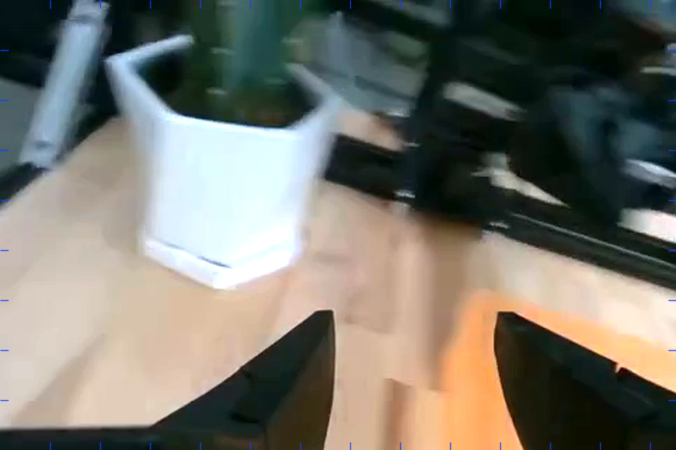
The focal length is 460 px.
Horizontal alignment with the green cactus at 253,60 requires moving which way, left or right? left
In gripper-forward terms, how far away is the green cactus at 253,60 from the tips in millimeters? 205
